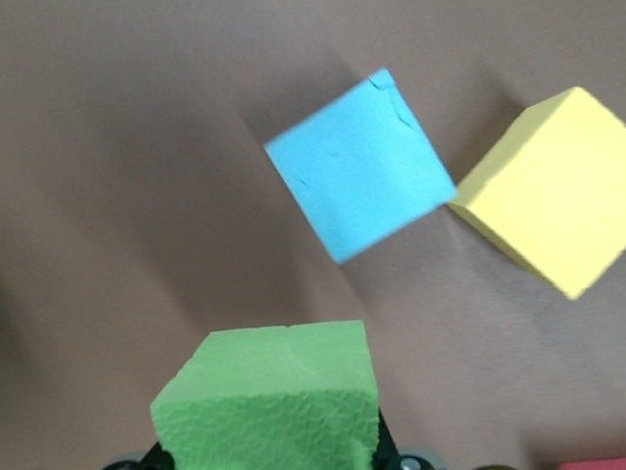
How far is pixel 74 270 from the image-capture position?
274mm

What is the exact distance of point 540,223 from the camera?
0.186m

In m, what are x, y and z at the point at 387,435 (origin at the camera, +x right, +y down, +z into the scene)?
(0.022, 0.058, 0.130)

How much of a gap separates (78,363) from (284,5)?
0.800 feet

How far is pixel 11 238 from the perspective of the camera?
0.276 m

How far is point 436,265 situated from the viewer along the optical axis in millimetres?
249

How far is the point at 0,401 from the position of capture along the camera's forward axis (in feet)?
0.956

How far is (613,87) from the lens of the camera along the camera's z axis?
230 mm

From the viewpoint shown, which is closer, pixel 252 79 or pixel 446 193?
pixel 446 193

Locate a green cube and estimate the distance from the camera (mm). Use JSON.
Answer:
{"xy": [271, 437], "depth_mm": 113}

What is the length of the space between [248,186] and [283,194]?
0.020m

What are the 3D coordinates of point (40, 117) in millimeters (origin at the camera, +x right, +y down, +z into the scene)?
(-157, -68, 264)

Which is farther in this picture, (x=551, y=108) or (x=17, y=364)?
(x=17, y=364)

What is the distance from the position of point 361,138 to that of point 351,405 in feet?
0.369

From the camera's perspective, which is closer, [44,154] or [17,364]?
[44,154]

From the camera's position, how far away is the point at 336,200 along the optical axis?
192 mm

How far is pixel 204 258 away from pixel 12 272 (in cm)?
12.5

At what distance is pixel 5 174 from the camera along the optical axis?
0.271 m
